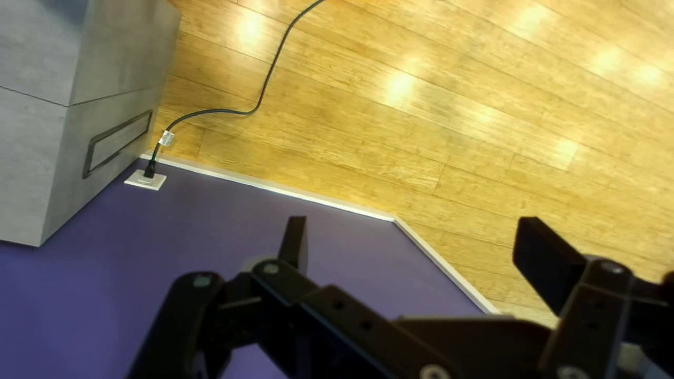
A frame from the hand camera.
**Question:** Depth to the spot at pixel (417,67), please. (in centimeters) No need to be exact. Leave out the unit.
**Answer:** 143

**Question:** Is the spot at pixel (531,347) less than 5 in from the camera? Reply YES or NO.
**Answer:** YES

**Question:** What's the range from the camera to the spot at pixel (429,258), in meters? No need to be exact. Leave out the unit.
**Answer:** 1.22

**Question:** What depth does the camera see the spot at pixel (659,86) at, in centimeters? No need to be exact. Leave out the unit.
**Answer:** 172

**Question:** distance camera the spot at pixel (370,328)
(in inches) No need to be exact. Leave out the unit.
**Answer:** 3

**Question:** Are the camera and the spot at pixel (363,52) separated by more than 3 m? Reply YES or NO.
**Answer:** NO

